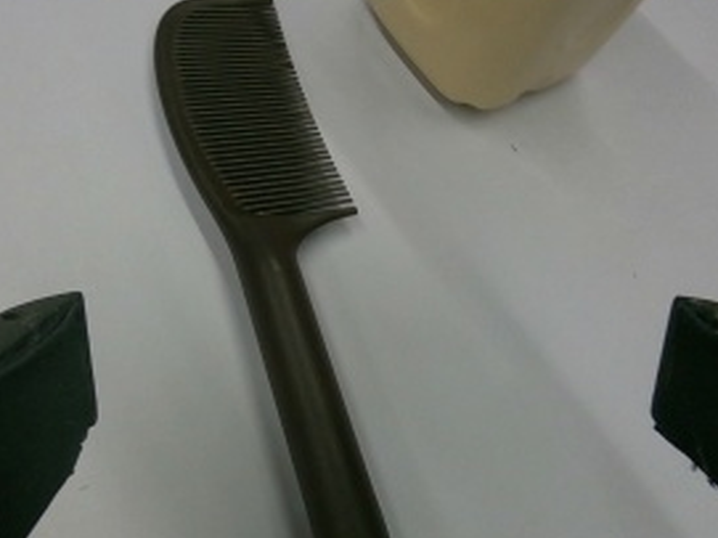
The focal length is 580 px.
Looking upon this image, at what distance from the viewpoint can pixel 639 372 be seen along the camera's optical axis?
203mm

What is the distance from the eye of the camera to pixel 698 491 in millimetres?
190

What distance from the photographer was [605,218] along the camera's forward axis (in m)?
0.226

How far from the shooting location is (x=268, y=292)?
0.169m

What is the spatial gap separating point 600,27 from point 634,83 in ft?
0.195

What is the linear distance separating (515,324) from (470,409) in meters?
0.035

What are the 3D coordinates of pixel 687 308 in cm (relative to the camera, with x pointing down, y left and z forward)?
(0.6, -4.7, 8.5)

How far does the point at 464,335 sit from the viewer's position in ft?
0.631

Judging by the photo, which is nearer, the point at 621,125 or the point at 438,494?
the point at 438,494

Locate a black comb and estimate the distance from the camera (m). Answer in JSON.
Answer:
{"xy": [279, 250], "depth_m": 0.175}

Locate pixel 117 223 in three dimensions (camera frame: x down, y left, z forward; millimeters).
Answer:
(-14, 77, 179)

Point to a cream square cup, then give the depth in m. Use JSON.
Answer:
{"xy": [502, 27], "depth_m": 0.187}

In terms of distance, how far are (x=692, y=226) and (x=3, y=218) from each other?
0.249m

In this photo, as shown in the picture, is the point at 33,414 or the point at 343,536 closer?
the point at 33,414

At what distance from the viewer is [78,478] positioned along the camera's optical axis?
0.148 m

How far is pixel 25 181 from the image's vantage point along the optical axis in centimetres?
17.7

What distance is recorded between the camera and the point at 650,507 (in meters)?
0.184

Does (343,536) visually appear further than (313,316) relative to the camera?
No

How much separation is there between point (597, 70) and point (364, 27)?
0.105m
